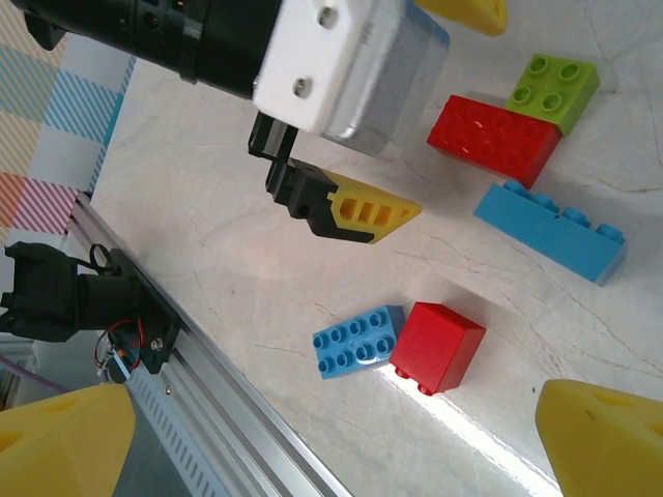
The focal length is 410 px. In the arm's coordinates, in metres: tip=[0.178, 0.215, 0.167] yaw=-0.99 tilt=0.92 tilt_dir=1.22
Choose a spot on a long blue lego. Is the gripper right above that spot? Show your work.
Long blue lego: at (357, 344)
Where the gripper would land: (517, 368)
Gap right in the picture: about -0.090 m
Gap up in the picture: about 0.015 m
Picture right, in the arm's axes = (cos(yaw), sin(yaw)) = (cos(-0.99), sin(-0.99)) = (0.549, -0.836)
Picture up, in the arm's axes = (-sin(yaw), cos(yaw)) = (0.836, 0.549)
Move = gap right * picture right + gap up * picture up = -0.090 * (0.549, -0.836) + 0.015 * (0.836, 0.549) = (-0.037, 0.083) m
Goal = tip + move = (0.178, 0.215) + (-0.037, 0.083) = (0.141, 0.298) m
Length of the move = sqrt((-0.037)^2 + 0.083^2) = 0.091 m
Lined up (within 0.02 m)? 0.091 >= 0.02, so no
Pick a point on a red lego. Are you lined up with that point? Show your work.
Red lego: at (510, 144)
Where the gripper would land: (517, 368)
Gap right in the picture: about 0.016 m
Gap up in the picture: about 0.117 m
Picture right, in the arm's axes = (cos(yaw), sin(yaw)) = (cos(-0.99), sin(-0.99)) = (0.549, -0.836)
Picture up, in the arm's axes = (-sin(yaw), cos(yaw)) = (0.836, 0.549)
Move = gap right * picture right + gap up * picture up = 0.016 * (0.549, -0.836) + 0.117 * (0.836, 0.549) = (0.107, 0.051) m
Goal = tip + move = (0.178, 0.215) + (0.107, 0.051) = (0.285, 0.266) m
Length of the move = sqrt(0.107^2 + 0.051^2) = 0.119 m
Lined up (within 0.02 m)? 0.119 >= 0.02, so no
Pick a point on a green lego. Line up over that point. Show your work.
Green lego: at (553, 92)
Where the gripper would land: (517, 368)
Gap right in the picture: about 0.039 m
Gap up in the picture: about 0.136 m
Picture right, in the arm's axes = (cos(yaw), sin(yaw)) = (cos(-0.99), sin(-0.99)) = (0.549, -0.836)
Picture up, in the arm's axes = (-sin(yaw), cos(yaw)) = (0.836, 0.549)
Move = gap right * picture right + gap up * picture up = 0.039 * (0.549, -0.836) + 0.136 * (0.836, 0.549) = (0.135, 0.042) m
Goal = tip + move = (0.178, 0.215) + (0.135, 0.042) = (0.313, 0.257) m
Length of the move = sqrt(0.135^2 + 0.042^2) = 0.141 m
Lined up already (within 0.02 m)? 0.141 >= 0.02, so no
